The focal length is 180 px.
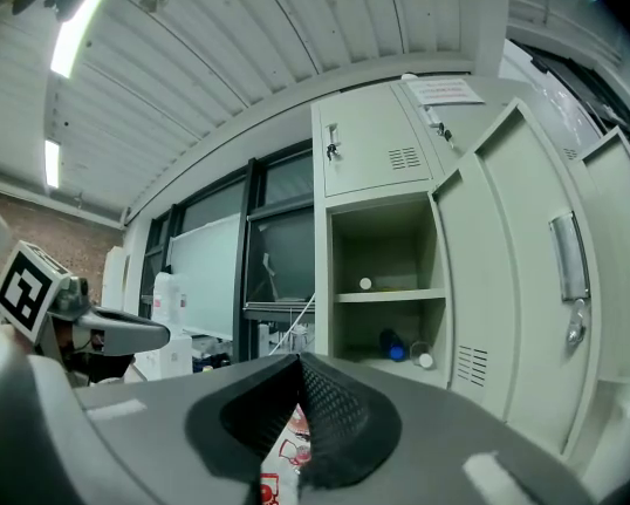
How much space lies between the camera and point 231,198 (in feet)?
6.26

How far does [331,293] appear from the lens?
39.0cm

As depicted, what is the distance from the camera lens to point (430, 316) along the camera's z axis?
0.48m

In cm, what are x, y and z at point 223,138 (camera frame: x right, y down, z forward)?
(-91.3, -118.5, 152.0)

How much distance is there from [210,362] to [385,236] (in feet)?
5.34

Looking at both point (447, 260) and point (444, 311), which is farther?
point (444, 311)

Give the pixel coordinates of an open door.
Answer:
(508, 263)

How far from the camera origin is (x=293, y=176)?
1.65 meters

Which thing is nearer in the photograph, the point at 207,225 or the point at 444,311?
the point at 444,311

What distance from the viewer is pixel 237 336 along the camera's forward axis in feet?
3.98

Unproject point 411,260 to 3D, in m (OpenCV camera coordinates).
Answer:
(0.396, 0.029, 0.682)

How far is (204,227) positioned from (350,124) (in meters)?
2.04

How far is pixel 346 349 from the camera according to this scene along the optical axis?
61.7 centimetres

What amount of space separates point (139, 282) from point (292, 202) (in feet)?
10.49

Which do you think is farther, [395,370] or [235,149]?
[235,149]

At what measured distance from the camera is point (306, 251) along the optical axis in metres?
1.38

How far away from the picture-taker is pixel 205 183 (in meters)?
2.01

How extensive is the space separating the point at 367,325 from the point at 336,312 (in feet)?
1.14
